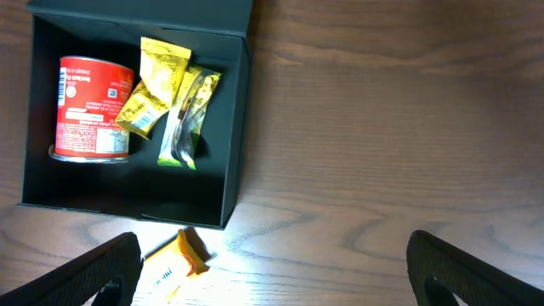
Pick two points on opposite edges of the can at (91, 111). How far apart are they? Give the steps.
Actual size ≈ 10.0 cm
Edge pixels: (88, 162), (95, 58)
Apparent size = √((95 - 88)² + (162 - 58)²) = 104 px
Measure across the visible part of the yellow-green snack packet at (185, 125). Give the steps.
Actual size ≈ 11.5 cm
Edge pixels: (175, 165), (201, 67)
Apparent size = √((201 - 175)² + (165 - 67)²) = 101 px
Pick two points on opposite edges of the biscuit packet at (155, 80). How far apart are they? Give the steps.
Actual size ≈ 10.2 cm
Edge pixels: (138, 134), (167, 43)
Apparent size = √((167 - 138)² + (134 - 43)²) = 96 px
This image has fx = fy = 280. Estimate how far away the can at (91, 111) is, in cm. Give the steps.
Depth = focal length · actual size / apparent size = 280 · 10.0 / 104 = 26.9 cm
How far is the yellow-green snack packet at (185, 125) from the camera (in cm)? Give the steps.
Depth = focal length · actual size / apparent size = 280 · 11.5 / 101 = 31.9 cm
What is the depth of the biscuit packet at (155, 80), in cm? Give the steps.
Depth = focal length · actual size / apparent size = 280 · 10.2 / 96 = 29.8 cm
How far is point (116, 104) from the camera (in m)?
0.278
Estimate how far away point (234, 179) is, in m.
0.305
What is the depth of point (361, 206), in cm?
33.6
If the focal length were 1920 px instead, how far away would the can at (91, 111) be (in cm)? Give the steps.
Depth = focal length · actual size / apparent size = 1920 · 10.0 / 104 = 184.6 cm
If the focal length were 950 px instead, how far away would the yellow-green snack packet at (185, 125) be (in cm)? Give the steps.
Depth = focal length · actual size / apparent size = 950 · 11.5 / 101 = 108.2 cm
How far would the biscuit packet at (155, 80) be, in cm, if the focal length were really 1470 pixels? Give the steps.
Depth = focal length · actual size / apparent size = 1470 · 10.2 / 96 = 156.2 cm
